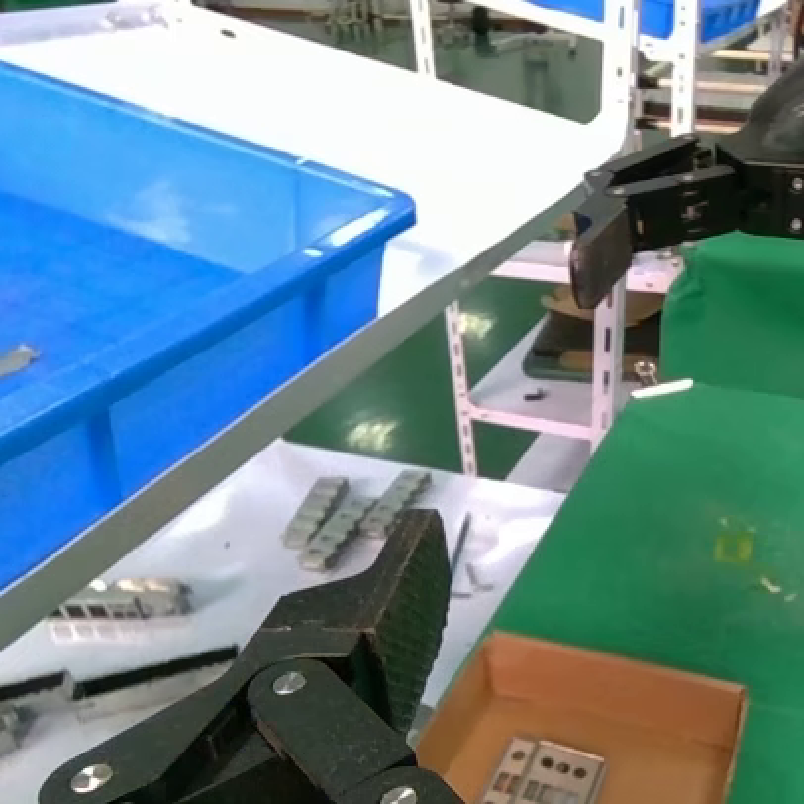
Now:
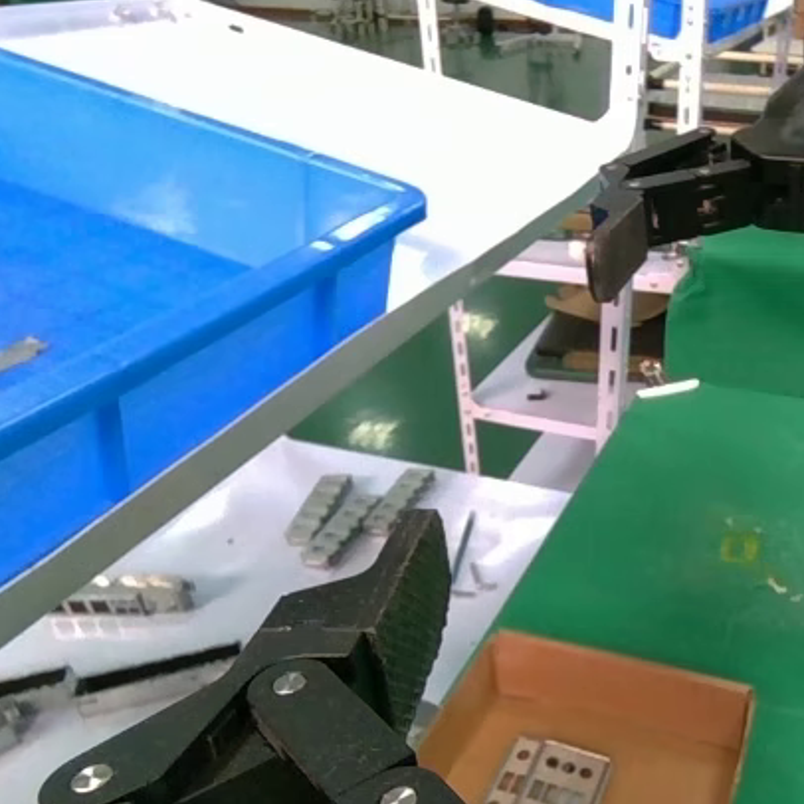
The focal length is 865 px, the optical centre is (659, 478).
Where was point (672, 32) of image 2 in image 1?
[664, 32]
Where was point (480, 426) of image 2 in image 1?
[477, 427]
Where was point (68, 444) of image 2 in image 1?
[60, 453]
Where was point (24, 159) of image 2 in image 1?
[17, 167]
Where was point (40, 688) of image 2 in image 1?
[38, 692]
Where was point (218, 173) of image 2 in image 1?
[209, 180]
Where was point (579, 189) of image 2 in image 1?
[568, 193]
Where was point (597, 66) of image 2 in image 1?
[590, 66]
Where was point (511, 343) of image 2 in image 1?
[508, 343]
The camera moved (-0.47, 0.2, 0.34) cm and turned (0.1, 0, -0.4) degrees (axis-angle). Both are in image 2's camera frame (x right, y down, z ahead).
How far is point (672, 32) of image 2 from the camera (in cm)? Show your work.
In image 1: (664, 32)
Lens distortion: small
Without the rotation = (664, 32) rotated by (-0.1, 0, 0.4) degrees = (667, 34)
Disparity in x = 667 - 672 = -5 px, too small to triangulate
Estimated depth ~ 137.8 cm
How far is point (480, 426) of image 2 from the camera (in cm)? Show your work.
In image 1: (477, 427)
Lens distortion: small
Without the rotation = (477, 427) rotated by (-0.1, 0, 0.4) degrees = (477, 427)
Disparity in x = 477 - 480 = -3 px, too small to triangulate
Estimated depth ~ 227.0 cm
